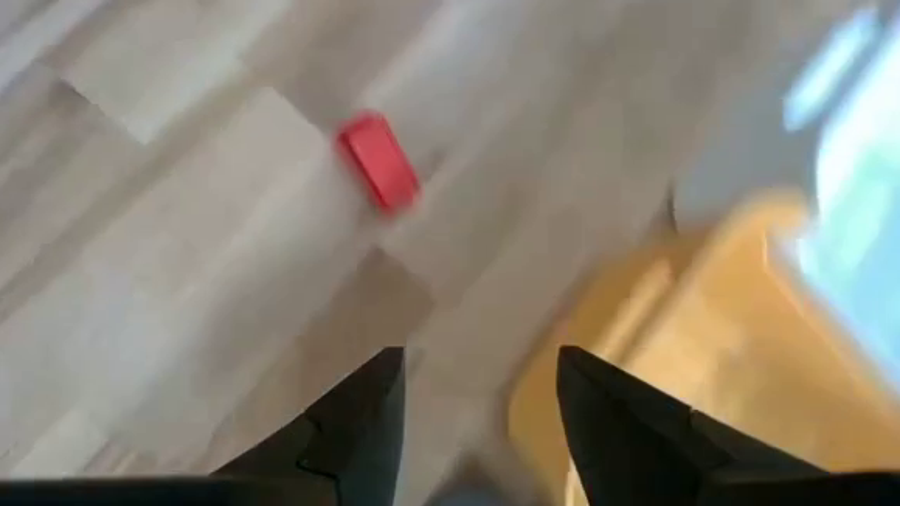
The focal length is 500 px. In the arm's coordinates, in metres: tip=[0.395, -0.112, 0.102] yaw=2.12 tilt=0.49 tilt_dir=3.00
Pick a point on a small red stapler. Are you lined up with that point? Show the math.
Small red stapler: at (380, 160)
Spot straight below the gripper: (380, 326)
Gap right in the image: about -0.005 m
Gap up in the image: about 0.065 m
Image right, in the arm's axes = (cos(yaw), sin(yaw)) = (cos(2.12), sin(2.12)) = (-0.522, 0.853)
Image up, in the arm's axes = (-sin(yaw), cos(yaw)) = (-0.853, -0.522)
Move = gap right * image right + gap up * image up = -0.005 * (-0.522, 0.853) + 0.065 * (-0.853, -0.522) = (-0.053, -0.038) m
Target = tip + move = (0.395, -0.112) + (-0.053, -0.038) = (0.342, -0.150) m
Distance to move = sqrt((-0.053)^2 + (-0.038)^2) = 0.065 m
Lined up (within 0.02 m)? 0.065 >= 0.02, so no
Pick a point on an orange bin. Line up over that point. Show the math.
Orange bin: at (680, 373)
Spot straight below the gripper: (380, 326)
Gap right in the image: about 0.156 m
Gap up in the image: about -0.029 m
Image right, in the arm's axes = (cos(yaw), sin(yaw)) = (cos(2.12), sin(2.12)) = (-0.522, 0.853)
Image up, in the arm's axes = (-sin(yaw), cos(yaw)) = (-0.853, -0.522)
Move = gap right * image right + gap up * image up = 0.156 * (-0.522, 0.853) + (-0.029) * (-0.853, -0.522) = (-0.057, 0.148) m
Target = tip + move = (0.395, -0.112) + (-0.057, 0.148) = (0.338, 0.036) m
Distance to move = sqrt((-0.057)^2 + 0.148^2) = 0.159 m
Lined up before moving (within 0.02 m)? 0.159 >= 0.02, so no
